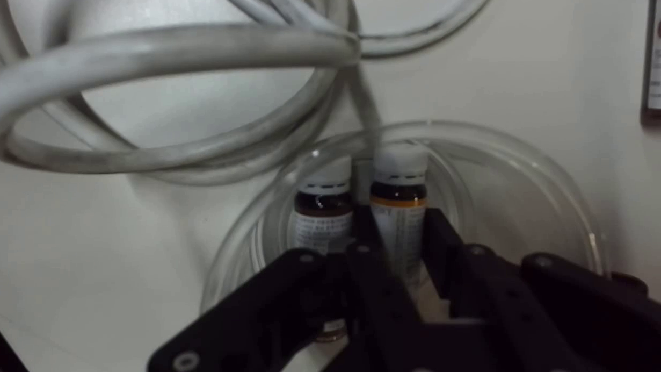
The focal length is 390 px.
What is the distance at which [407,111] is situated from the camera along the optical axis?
0.563 feet

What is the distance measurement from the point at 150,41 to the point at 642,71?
20.5 cm

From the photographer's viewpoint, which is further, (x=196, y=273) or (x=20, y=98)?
(x=196, y=273)

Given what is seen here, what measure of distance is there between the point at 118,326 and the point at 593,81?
0.799ft

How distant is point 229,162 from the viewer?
0.541 feet

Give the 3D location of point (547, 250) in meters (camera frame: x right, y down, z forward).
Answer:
(0.106, 0.031, 0.193)

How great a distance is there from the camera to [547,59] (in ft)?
0.566

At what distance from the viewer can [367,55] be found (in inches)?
6.42

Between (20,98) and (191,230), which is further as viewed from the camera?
(191,230)

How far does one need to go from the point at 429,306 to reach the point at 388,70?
10.9cm

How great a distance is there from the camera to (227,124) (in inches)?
6.47

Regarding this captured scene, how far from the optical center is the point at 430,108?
172 millimetres

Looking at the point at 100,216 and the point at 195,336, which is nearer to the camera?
the point at 195,336

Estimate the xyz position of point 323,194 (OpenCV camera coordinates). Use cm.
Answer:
(-0.3, 0.3, 15.7)

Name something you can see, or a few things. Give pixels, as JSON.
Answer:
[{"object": "clear bowl", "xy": [535, 165]}]

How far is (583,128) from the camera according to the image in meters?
0.183

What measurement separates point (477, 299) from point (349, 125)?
0.300 feet

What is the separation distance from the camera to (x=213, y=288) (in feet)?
0.595
